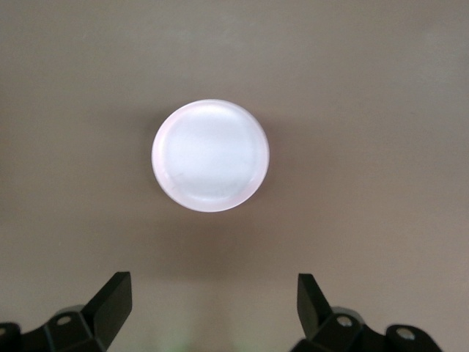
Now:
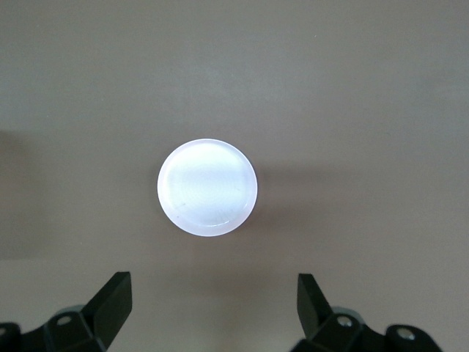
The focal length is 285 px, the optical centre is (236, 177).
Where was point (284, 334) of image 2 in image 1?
[275, 311]
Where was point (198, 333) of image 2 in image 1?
[186, 308]
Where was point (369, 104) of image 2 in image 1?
[400, 78]
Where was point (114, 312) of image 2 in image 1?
on the gripper
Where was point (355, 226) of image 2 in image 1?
[362, 208]
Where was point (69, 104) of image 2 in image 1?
[39, 37]
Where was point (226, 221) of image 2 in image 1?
[228, 196]
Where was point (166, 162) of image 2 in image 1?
[165, 124]
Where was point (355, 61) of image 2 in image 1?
[394, 24]
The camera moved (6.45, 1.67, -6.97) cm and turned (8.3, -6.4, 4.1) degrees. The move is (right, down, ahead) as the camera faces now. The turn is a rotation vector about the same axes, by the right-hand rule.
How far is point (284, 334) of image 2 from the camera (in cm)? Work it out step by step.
Same point in image 1: (275, 311)
Lens distortion: small
With the camera's turn undone = (275, 311) rotated by (-8.3, 6.4, -4.1) degrees = (325, 365)
Disparity in x = 325 - 284 = 41 px
Pixels from centre = 325 - 236 = 89 px
Depth = (focal length * move right - pixels from centre * move ahead) / disparity = (285 * 6.45 - 89 * (-6.97)) / 41 = (1838.25 - (-620.33)) / 41 = 2458.58 / 41 = 60.0 cm
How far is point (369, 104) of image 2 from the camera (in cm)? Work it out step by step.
Same point in image 1: (400, 78)
Lens distortion: small
With the camera's turn undone = (400, 78) rotated by (-8.3, 6.4, -4.1) degrees = (431, 104)
Disparity in x = 431 - 369 = 62 px
Pixels from centre = 431 - 236 = 195 px
Depth = (focal length * move right - pixels from centre * move ahead) / disparity = (285 * 6.45 - 195 * (-6.97)) / 62 = (1838.25 - (-1359.15)) / 62 = 3197.4 / 62 = 51.6 cm
